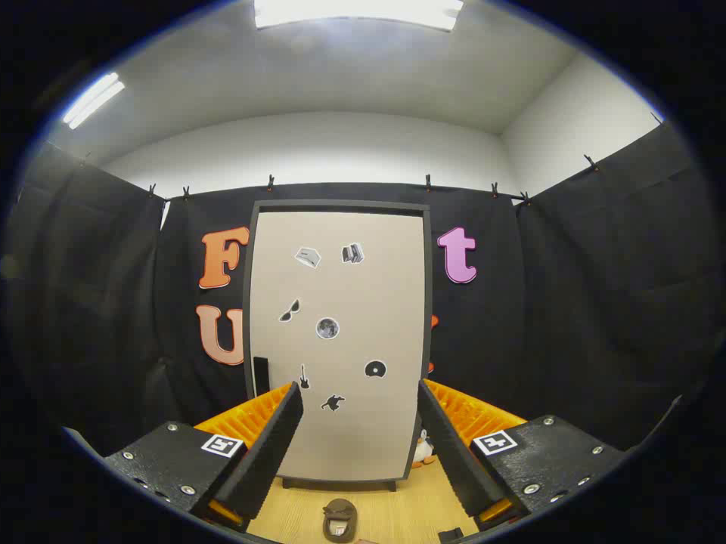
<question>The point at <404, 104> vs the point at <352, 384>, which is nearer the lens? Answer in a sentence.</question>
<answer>Of the two, the point at <404, 104> and the point at <352, 384>, the one nearest the camera is the point at <352, 384>.</answer>
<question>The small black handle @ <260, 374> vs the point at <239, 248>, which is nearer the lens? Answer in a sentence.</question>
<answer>Of the two, the small black handle @ <260, 374> and the point at <239, 248>, the one nearest the camera is the small black handle @ <260, 374>.</answer>
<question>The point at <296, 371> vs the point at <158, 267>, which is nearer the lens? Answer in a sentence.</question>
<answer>Of the two, the point at <296, 371> and the point at <158, 267>, the one nearest the camera is the point at <296, 371>.</answer>
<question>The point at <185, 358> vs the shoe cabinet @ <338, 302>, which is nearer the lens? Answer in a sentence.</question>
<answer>Of the two, the point at <185, 358> and the shoe cabinet @ <338, 302>, the one nearest the camera is the shoe cabinet @ <338, 302>.</answer>
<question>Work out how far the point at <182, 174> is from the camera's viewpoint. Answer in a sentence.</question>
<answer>The point at <182, 174> appears at a camera distance of 136.7 cm.</answer>
